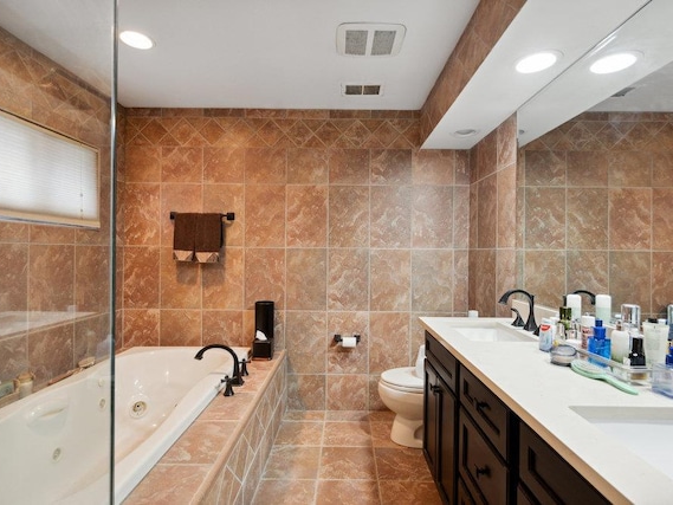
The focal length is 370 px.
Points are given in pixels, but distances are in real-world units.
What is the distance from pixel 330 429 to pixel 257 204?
177 centimetres

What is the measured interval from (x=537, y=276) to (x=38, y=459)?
6.62ft

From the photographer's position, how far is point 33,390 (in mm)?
752

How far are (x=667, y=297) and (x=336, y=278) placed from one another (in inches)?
80.5

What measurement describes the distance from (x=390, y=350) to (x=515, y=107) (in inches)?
74.7

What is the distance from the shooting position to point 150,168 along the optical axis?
2.95 m

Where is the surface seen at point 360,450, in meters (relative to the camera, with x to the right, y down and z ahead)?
(0.15, 1.28, 2.40)

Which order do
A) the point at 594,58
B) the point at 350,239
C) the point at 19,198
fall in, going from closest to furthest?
the point at 19,198 < the point at 594,58 < the point at 350,239

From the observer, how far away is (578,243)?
1.57 metres

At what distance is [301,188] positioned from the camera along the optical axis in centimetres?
292

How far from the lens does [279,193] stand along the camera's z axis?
2.92 metres

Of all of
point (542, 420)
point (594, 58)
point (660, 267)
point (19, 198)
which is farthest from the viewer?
point (594, 58)

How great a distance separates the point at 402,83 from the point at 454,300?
65.0 inches

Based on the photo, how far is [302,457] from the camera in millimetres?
2324

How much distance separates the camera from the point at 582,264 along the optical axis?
1.56 meters

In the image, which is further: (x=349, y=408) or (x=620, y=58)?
(x=349, y=408)

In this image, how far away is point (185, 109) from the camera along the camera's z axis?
294 centimetres

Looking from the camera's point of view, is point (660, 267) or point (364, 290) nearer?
point (660, 267)

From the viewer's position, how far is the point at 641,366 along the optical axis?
3.61ft

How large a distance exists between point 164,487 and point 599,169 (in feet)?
6.42

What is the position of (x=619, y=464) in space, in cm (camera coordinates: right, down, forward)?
(51, 38, 66)

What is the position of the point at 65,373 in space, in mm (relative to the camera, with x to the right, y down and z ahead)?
(-537, 239, 744)

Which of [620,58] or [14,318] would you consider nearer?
[14,318]
